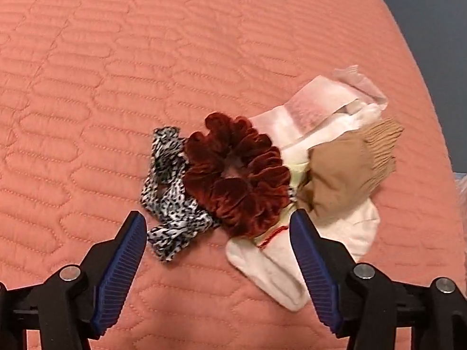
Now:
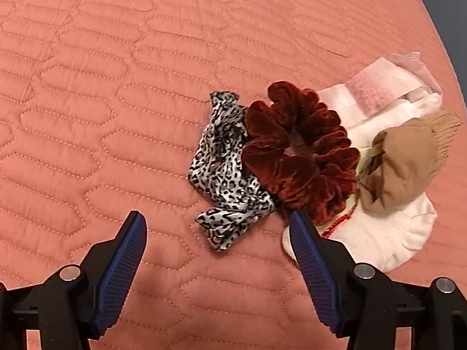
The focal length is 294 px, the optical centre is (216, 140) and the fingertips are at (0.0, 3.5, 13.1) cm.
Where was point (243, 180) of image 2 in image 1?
[186, 201]
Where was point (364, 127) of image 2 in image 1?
[301, 144]
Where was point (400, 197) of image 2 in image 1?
[333, 207]
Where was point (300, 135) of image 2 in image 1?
[239, 158]
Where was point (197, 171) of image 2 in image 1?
[146, 196]
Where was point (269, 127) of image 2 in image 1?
[203, 155]
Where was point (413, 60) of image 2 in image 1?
[351, 74]
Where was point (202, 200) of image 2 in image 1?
[153, 220]
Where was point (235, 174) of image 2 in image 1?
[179, 197]
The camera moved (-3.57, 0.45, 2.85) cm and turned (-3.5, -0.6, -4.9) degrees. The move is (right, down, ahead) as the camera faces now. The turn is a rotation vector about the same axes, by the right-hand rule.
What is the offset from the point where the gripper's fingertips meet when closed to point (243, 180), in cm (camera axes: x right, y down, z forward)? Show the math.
In image 1: (186, 201)
Lens distortion: small
Corrected for the turn = (186, 201) rotated by (3.5, 0.6, 4.9) degrees = (185, 180)
Disparity in x = 185 - 243 = -58 px
Pixels from centre = 185 - 216 = -31 px
Depth = (focal length · move right - pixels from centre · move ahead) / disparity = (294 · (-3.57) - (-31) · 2.85) / (-58) = (-1049.58 - (-88.35)) / (-58) = -961.23 / (-58) = 16.6 cm
Right of the camera = (x - centre x) · depth / focal length = (243 - 216) · 16.6 / 294 = 1.5 cm
Down from the camera = (y - centre y) · depth / focal length = (180 - 140) · 16.6 / 294 = 2.3 cm
Offset = (right, down, depth) - fingertips = (1.5, 2.3, 16.6) - (0.0, 3.5, 13.1) = (1.5, -1.2, 3.5) cm
Would closing now pinch that exact spot? no
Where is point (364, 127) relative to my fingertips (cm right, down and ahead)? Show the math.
In image 1: (301, 144)
Lens distortion: too large to triangulate
Depth by eye ≈ 18.4 cm
Right of the camera ≈ 10.2 cm
Down from the camera ≈ -0.9 cm
Offset = (right, down, depth) - fingertips = (10.2, -0.9, 18.4) - (0.0, 3.5, 13.1) = (10.2, -4.4, 5.3) cm
Would closing now pinch that exact spot? no
